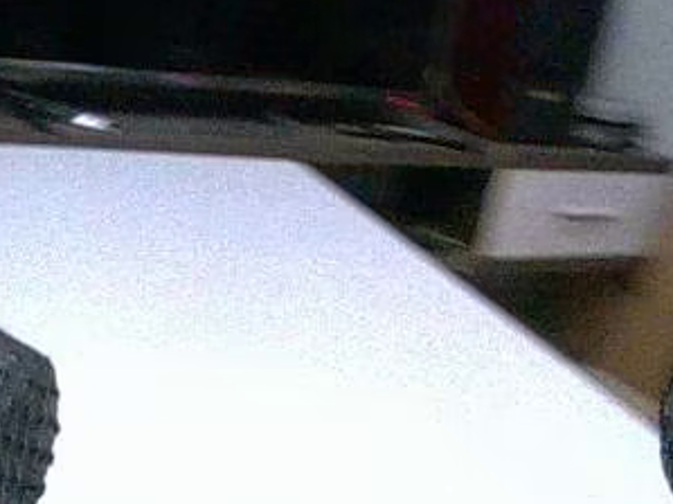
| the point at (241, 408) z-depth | 48 centimetres |
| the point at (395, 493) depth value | 42 centimetres |
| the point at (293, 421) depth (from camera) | 47 centimetres |
